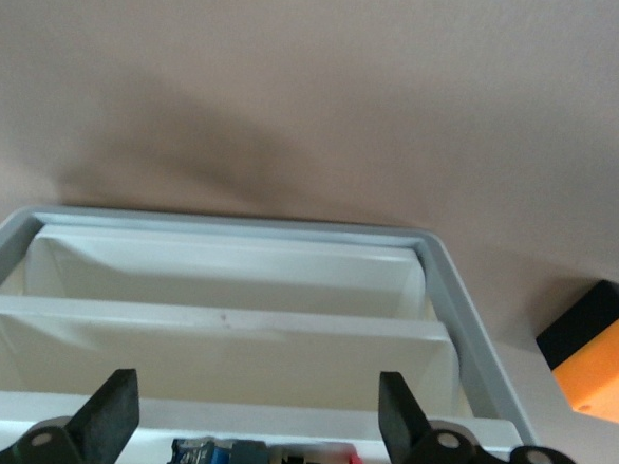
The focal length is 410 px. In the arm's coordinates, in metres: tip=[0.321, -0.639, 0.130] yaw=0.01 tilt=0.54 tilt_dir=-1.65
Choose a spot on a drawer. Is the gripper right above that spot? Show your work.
Drawer: pixel (228, 330)
Spot straight below the gripper: (278, 207)
Offset right in the image ≈ -0.021 m
Offset up in the image ≈ -0.018 m
Image right, in the arm's axes = (cos(yaw), sin(yaw)) = (cos(0.01), sin(0.01)) = (1.000, 0.010)
Image up, in the arm's axes = (-sin(yaw), cos(yaw)) = (-0.010, 1.000)
Move = offset right × image right + offset up × image up = -0.021 × (1.000, 0.010) + (-0.018) × (-0.010, 1.000) = (-0.021, -0.018) m
Target = tip + move = (0.321, -0.639) + (-0.021, -0.018) = (0.300, -0.657) m
Length of the move = √((-0.021)² + (-0.018)²) = 0.028 m
Lined up (within 0.02 m)? 0.028 ≥ 0.02, so no
